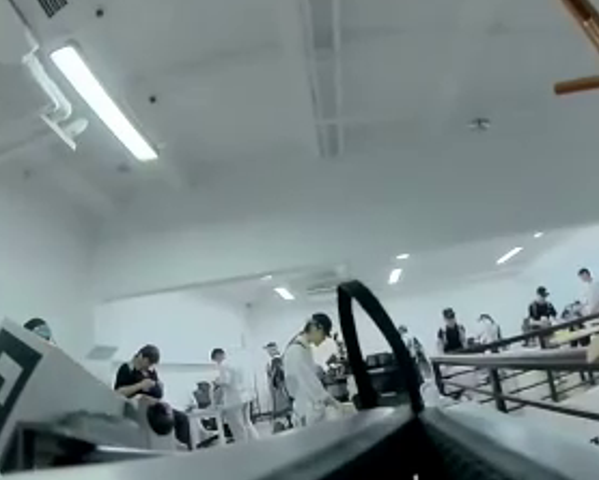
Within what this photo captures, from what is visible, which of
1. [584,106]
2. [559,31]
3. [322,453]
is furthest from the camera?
[584,106]

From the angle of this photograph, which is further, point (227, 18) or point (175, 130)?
point (175, 130)

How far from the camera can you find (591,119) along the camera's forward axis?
267.2 cm

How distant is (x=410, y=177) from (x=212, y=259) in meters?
2.341

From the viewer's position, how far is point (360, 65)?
8.706ft

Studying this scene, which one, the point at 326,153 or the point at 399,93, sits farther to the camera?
the point at 326,153

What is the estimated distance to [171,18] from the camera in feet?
7.102

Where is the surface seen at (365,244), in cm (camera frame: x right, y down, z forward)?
(67.6, 4.5, 338.3)

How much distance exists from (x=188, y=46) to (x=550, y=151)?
3933 mm

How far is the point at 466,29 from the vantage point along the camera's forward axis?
86.71 inches

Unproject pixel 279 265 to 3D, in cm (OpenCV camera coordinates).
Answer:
(-21.8, 27.0, 352.8)

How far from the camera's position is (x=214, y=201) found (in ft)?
12.485

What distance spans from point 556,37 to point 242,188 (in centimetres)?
358.9

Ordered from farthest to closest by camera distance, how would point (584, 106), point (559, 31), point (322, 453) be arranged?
point (584, 106) > point (559, 31) > point (322, 453)

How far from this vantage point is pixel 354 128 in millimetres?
3368

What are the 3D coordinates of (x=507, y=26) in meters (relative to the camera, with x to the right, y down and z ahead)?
(1.624, -1.911, 2.097)

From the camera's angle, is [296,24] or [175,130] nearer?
[296,24]

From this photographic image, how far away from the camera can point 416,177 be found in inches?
134.03

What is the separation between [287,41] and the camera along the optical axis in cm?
237.1

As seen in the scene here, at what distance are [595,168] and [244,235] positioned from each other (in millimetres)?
4361

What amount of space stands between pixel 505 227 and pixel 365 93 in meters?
2.081

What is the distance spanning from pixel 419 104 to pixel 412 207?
3.656 feet

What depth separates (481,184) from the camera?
3210 mm
